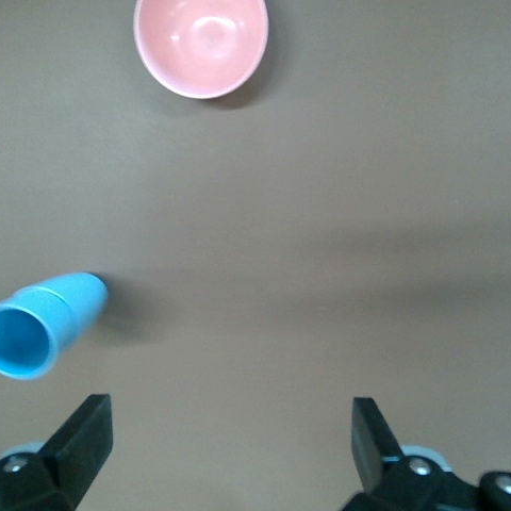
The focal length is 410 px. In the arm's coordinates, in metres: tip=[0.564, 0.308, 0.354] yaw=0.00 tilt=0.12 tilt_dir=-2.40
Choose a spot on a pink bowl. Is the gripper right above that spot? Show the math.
Pink bowl: pixel (202, 47)
Spot straight below the gripper: (277, 248)
Error right in the image ≈ -0.083 m
Error up in the image ≈ 0.231 m
Image right, in the arm's axes = (cos(yaw), sin(yaw)) = (cos(0.00), sin(0.00)) = (1.000, 0.000)
Image up, in the arm's axes = (-sin(yaw), cos(yaw)) = (0.000, 1.000)
Move = error right * image right + error up * image up = -0.083 * (1.000, 0.000) + 0.231 * (0.000, 1.000) = (-0.083, 0.231) m
Goal = tip + move = (0.564, 0.308) + (-0.083, 0.231) = (0.481, 0.539) m
Distance to move = sqrt((-0.083)^2 + 0.231^2) = 0.245 m
Lined up (within 0.02 m)? 0.245 >= 0.02, so no
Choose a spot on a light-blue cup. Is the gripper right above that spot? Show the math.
Light-blue cup: pixel (22, 332)
Spot straight below the gripper: (277, 248)
Error right in the image ≈ -0.285 m
Error up in the image ≈ -0.082 m
Image right, in the arm's axes = (cos(yaw), sin(yaw)) = (cos(0.00), sin(0.00)) = (1.000, 0.000)
Image up, in the arm's axes = (-sin(yaw), cos(yaw)) = (0.000, 1.000)
Move = error right * image right + error up * image up = -0.285 * (1.000, 0.000) + (-0.082) * (0.000, 1.000) = (-0.285, -0.082) m
Goal = tip + move = (0.564, 0.308) + (-0.285, -0.082) = (0.279, 0.226) m
Distance to move = sqrt((-0.285)^2 + (-0.082)^2) = 0.297 m
Lined up (within 0.02 m)? 0.297 >= 0.02, so no
